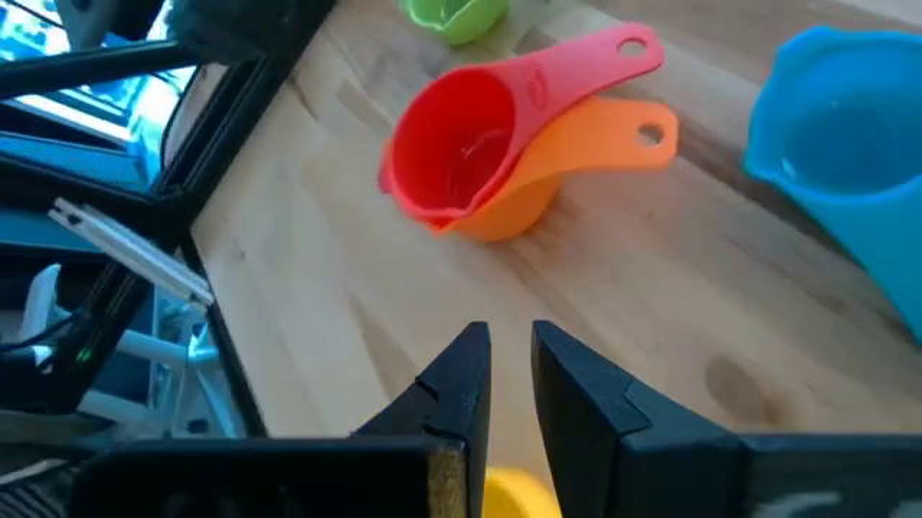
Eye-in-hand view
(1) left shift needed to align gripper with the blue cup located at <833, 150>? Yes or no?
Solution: No.
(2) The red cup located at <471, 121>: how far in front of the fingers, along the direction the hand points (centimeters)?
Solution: Roughly 17.5 centimeters.
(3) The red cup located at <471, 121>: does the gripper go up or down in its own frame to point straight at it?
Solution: Shift up.
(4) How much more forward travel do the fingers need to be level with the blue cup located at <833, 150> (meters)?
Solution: 0.091 meters or so.
